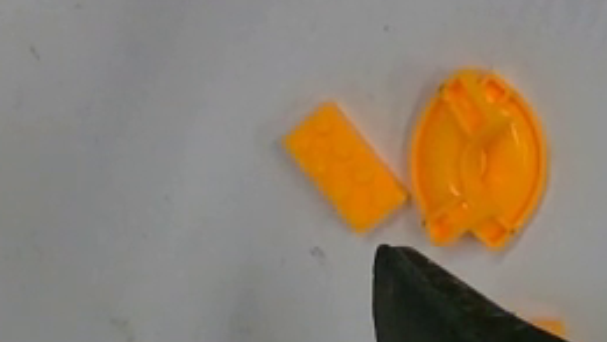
In the camera's frame, what displacement brings the orange small brick at 331,152 to where the orange disc at 480,140 is? Give left/right, up/down and forward/back. (Unit: centimeters)
right: 3.4 centimeters, up: 0.3 centimeters, back: 1.4 centimeters

The orange small brick at 331,152 wider than 3.9 centimeters? Yes or no?
no

Looking at the gripper camera image, is the orange disc narrower than 1 centimeter? Yes or no?
no

